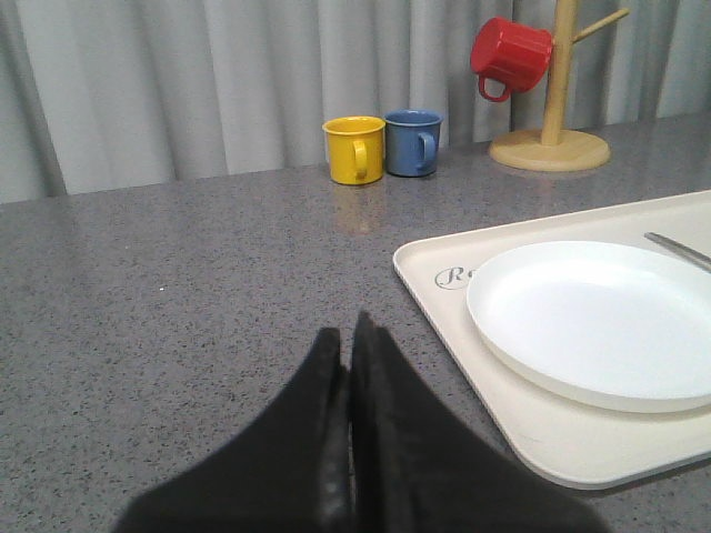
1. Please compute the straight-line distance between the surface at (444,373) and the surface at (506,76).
424 mm.
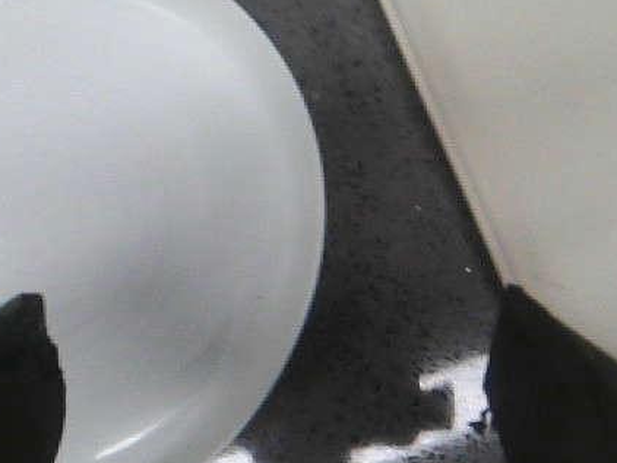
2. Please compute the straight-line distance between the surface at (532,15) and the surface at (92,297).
168 mm.
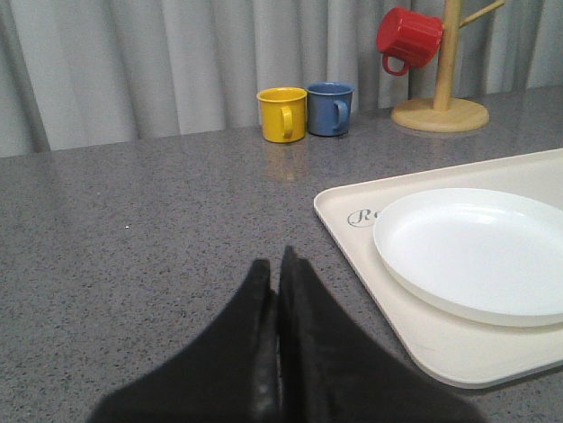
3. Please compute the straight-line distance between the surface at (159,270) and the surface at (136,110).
386 mm.
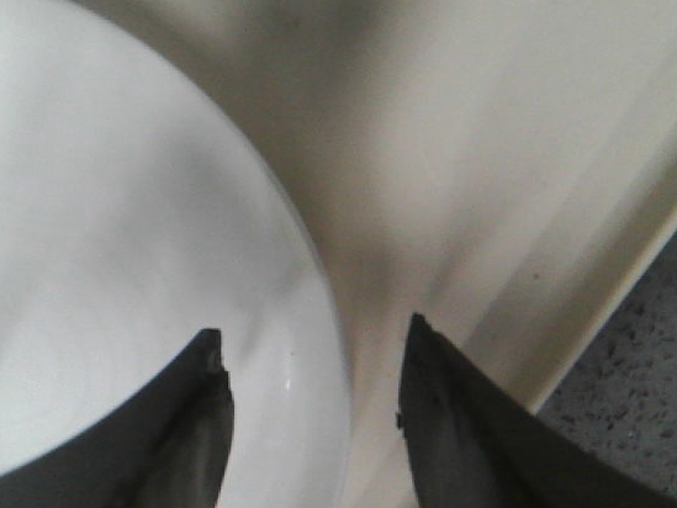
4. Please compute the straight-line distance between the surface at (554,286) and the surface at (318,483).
75 mm.
